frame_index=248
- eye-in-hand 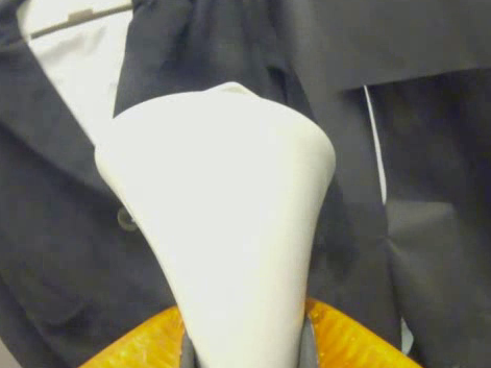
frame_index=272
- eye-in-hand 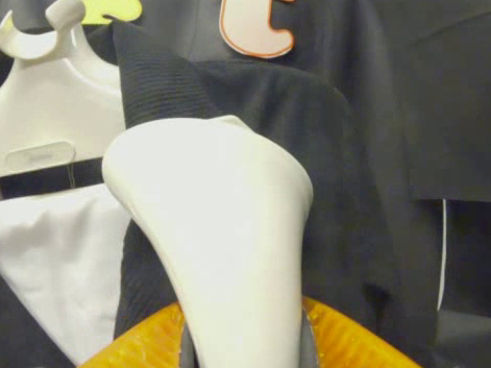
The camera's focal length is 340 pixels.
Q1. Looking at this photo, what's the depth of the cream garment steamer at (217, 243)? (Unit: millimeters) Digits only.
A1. 118

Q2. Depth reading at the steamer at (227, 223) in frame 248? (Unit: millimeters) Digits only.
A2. 117

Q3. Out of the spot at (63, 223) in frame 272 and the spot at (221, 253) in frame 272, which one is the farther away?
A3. spot at (63, 223) in frame 272

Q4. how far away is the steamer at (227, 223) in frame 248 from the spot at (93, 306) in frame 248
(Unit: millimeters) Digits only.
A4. 253

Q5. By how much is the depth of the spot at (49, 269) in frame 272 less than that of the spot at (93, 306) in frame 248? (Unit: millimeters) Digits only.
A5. 129

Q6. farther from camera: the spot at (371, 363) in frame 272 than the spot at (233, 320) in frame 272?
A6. Nope

